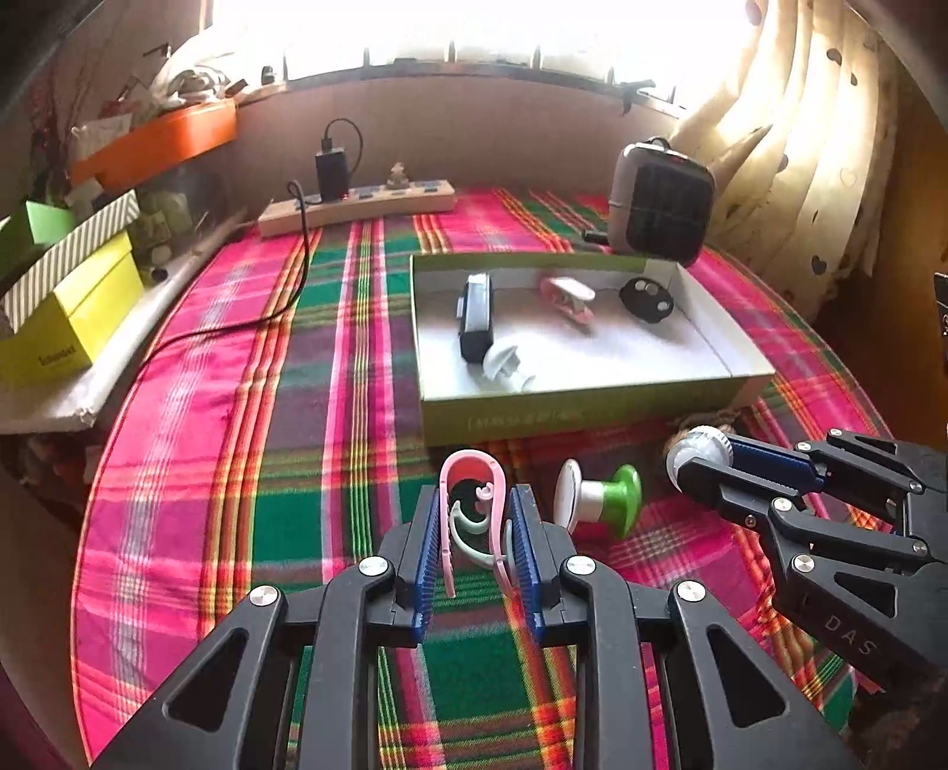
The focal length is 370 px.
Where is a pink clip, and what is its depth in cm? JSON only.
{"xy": [567, 295], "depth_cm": 25.3}
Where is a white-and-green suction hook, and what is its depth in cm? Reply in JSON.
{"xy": [614, 503], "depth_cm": 14.1}
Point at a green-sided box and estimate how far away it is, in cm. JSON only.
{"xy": [620, 370], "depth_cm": 23.0}
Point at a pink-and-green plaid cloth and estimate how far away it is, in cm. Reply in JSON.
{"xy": [265, 455], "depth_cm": 17.4}
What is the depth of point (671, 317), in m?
0.279
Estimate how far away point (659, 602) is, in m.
0.066
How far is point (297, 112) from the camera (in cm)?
39.4
